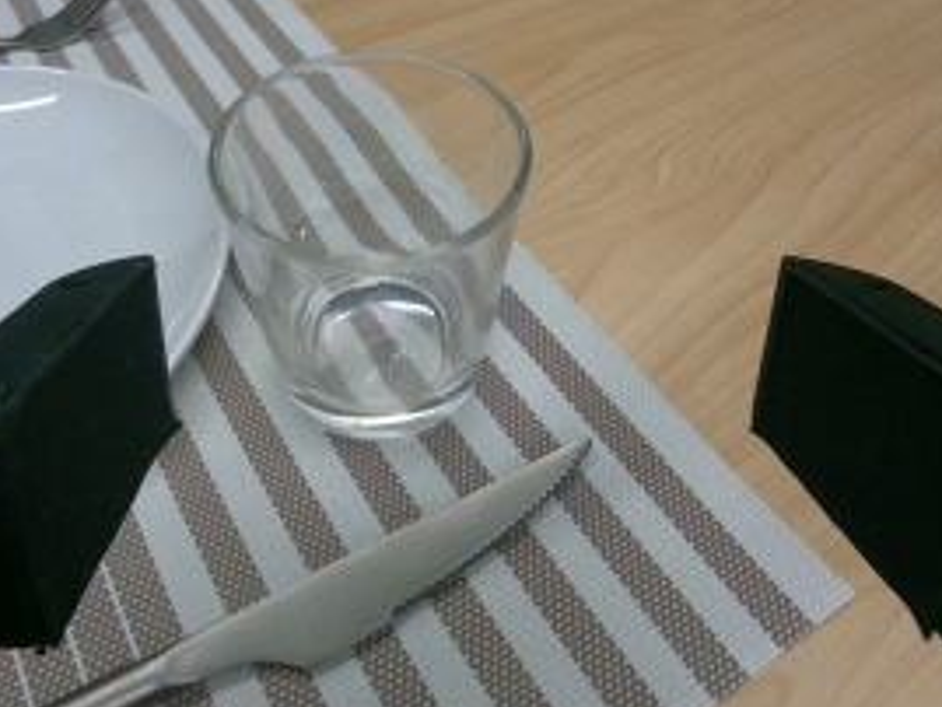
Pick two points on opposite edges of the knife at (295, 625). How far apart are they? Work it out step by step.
Real span ~ 1.8 cm
Edges: (281, 597), (314, 663)
Span in the image = sqrt((314 - 281)**2 + (663 - 597)**2) = 74 px
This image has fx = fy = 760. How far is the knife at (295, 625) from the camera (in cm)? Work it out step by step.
Depth = focal length * real span / span in the image = 760 * 1.8 / 74 = 18.5 cm
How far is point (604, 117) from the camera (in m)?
0.315
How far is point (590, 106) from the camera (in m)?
0.320
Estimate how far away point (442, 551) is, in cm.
19.8
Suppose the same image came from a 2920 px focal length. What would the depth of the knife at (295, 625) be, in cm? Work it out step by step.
Depth = focal length * real span / span in the image = 2920 * 1.8 / 74 = 71.0 cm
